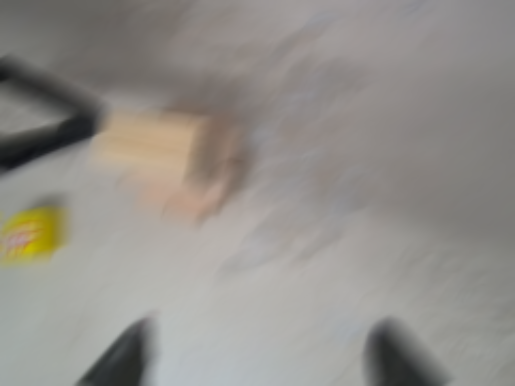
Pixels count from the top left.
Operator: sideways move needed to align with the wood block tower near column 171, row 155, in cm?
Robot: 4.5 left
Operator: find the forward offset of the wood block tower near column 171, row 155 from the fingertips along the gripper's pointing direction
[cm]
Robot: 10.0
